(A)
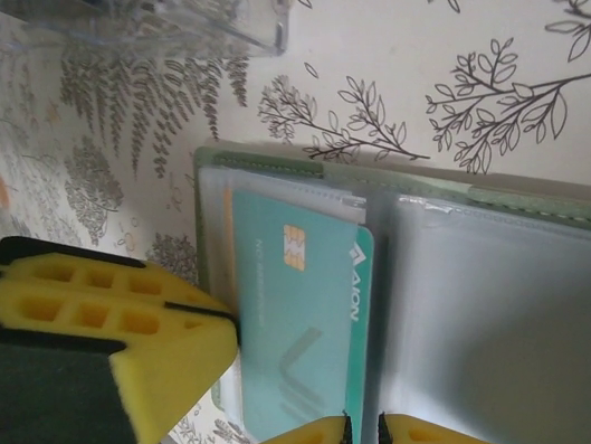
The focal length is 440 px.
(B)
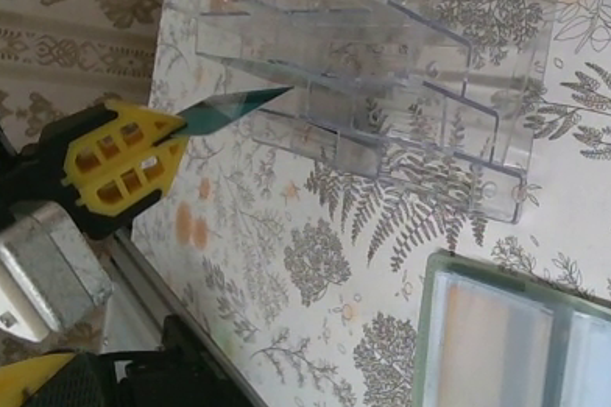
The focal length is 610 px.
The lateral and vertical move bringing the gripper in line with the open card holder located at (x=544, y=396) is 6 cm to the right and 12 cm down.
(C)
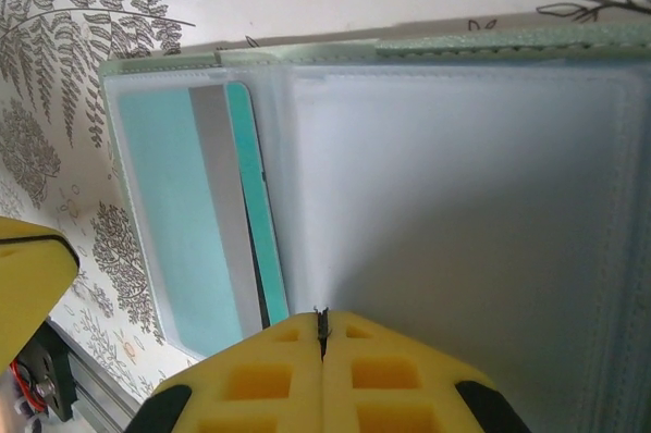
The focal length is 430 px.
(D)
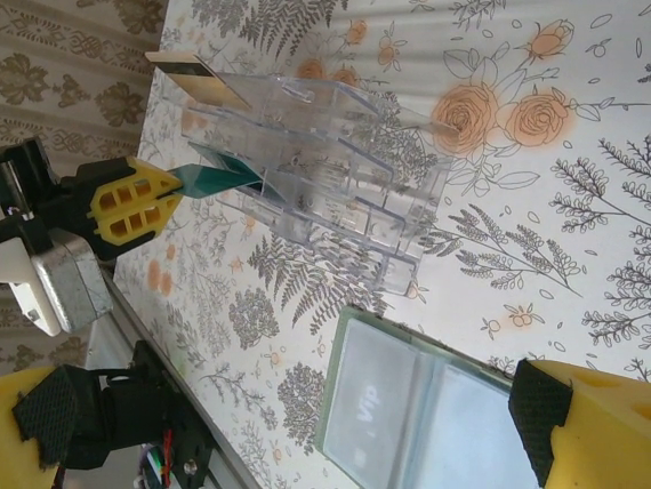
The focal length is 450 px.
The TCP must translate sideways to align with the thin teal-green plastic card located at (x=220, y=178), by 5 cm to the left.
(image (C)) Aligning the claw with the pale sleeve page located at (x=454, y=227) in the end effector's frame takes 2 cm to the right and 3 cm up.
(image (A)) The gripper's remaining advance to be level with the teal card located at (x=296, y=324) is 3 cm.
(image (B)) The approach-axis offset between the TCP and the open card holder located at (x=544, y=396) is 10 cm.
